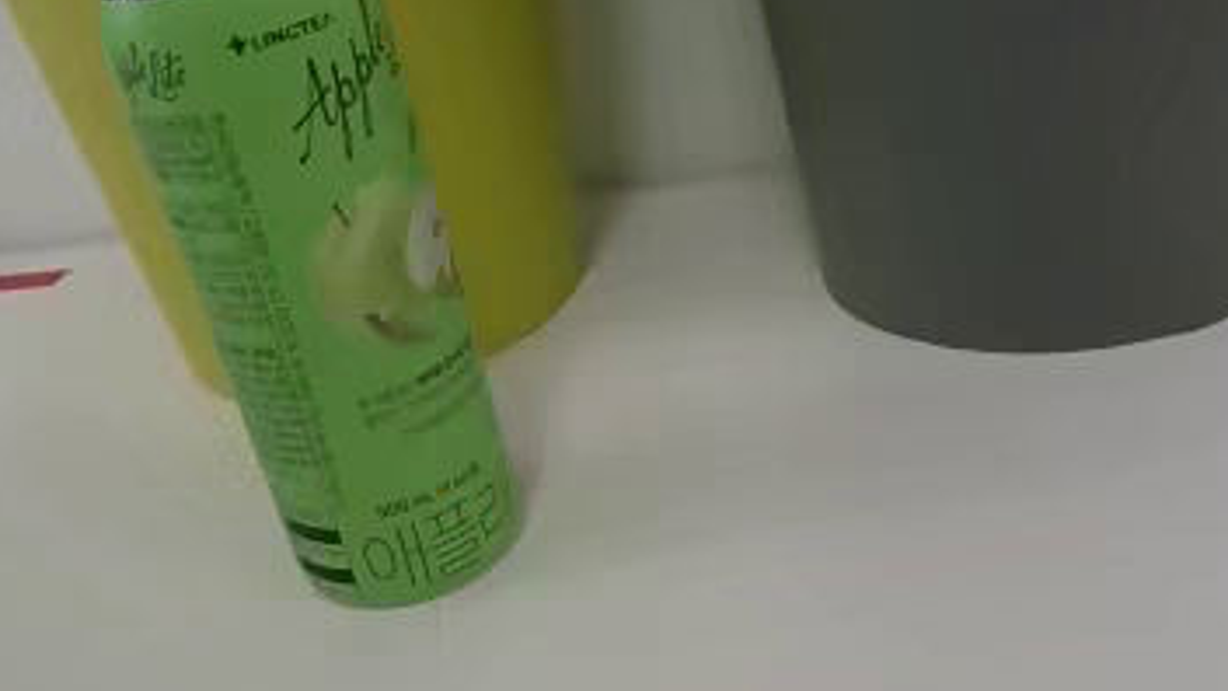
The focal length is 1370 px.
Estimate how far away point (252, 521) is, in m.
0.415
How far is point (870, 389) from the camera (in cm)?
41.0
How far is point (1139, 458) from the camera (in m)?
0.354
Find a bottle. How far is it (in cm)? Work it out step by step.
Location: (263, 82)
Endpoints: (164, 210), (412, 116)
Apparent span = √((412 − 164)² + (210 − 116)²) = 265 px
Real span ≈ 6.0 cm
Depth = focal length × real span ÷ apparent span = 1370 × 6.0 ÷ 265 = 31.0 cm
